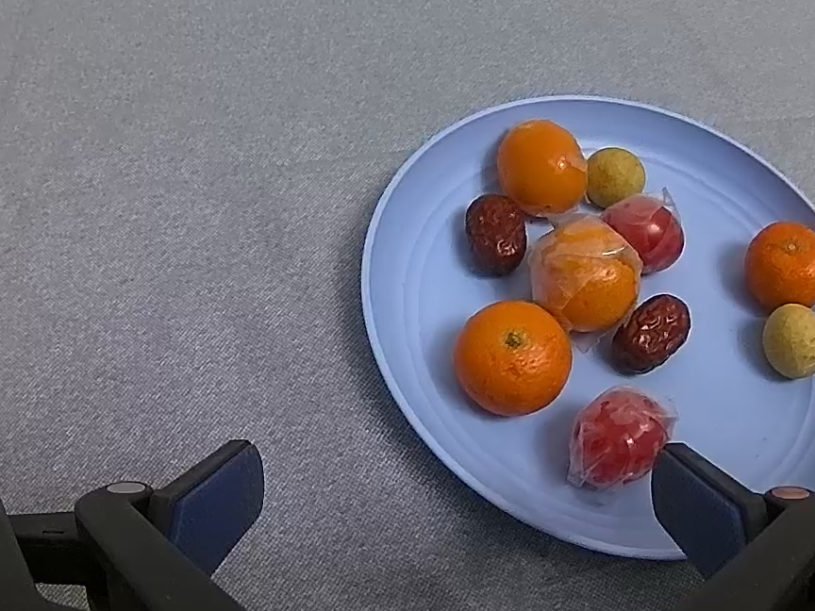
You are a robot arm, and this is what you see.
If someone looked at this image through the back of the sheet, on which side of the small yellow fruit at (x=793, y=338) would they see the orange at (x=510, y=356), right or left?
Right

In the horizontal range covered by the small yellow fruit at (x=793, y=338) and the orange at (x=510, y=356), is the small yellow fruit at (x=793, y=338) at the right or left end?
Right

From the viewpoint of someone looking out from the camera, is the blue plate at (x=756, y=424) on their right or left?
Right

